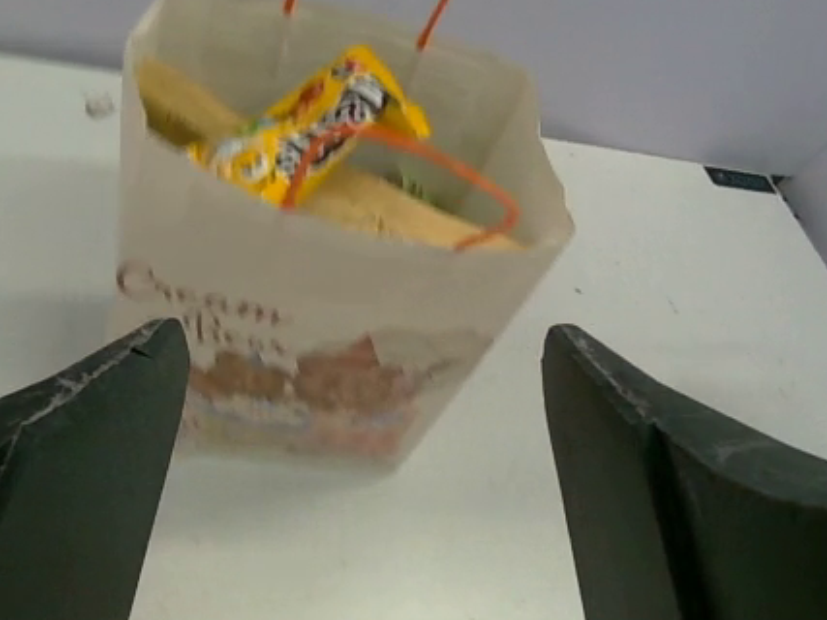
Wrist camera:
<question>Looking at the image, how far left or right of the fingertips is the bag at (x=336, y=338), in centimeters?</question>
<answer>Left by 2.1 cm.</answer>
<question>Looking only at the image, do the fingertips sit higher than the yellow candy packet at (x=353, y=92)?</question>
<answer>No.</answer>
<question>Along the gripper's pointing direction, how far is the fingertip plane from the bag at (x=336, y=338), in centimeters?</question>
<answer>Roughly 12.2 cm.</answer>
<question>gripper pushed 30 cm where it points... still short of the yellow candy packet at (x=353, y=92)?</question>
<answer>No.</answer>
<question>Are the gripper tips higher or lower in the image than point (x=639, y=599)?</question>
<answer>Higher.</answer>
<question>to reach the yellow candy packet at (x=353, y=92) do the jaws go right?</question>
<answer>No.</answer>
